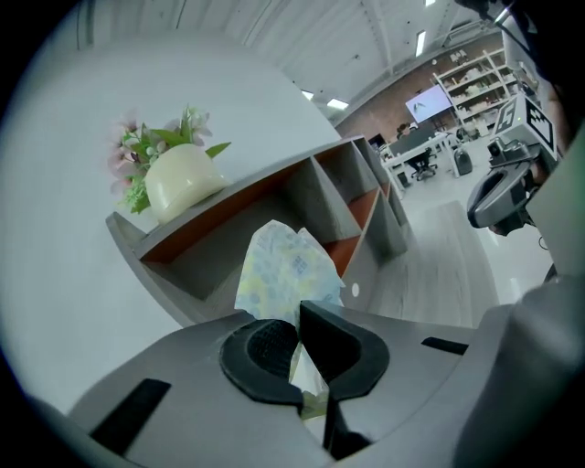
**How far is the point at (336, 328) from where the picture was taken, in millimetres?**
about 66 millimetres

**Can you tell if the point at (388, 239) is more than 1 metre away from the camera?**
nope

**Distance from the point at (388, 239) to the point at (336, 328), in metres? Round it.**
about 0.66 metres

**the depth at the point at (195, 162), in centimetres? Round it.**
about 12 centimetres

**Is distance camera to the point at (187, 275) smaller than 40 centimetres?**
yep

